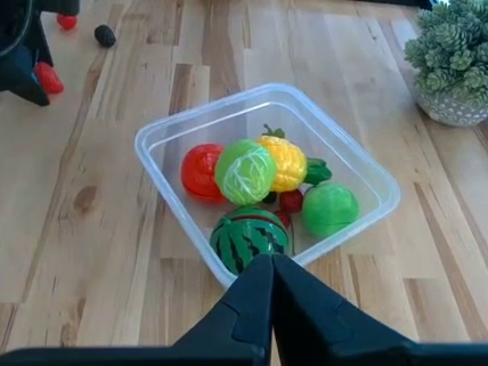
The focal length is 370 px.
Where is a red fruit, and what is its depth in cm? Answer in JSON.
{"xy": [292, 197], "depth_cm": 36.0}
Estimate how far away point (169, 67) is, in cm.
50.4
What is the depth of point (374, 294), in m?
0.333
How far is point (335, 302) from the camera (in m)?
0.073
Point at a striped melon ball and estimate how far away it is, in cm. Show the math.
Pixel: (246, 164)
Endpoints: (230, 201), (258, 144)
Size in pixels = √((258 − 230)² + (201 − 144)²) = 64 px
True size ≈ 5.0 cm
Depth = focal length × true size ÷ size in pixels = 370 × 5.0 ÷ 64 = 28.9 cm
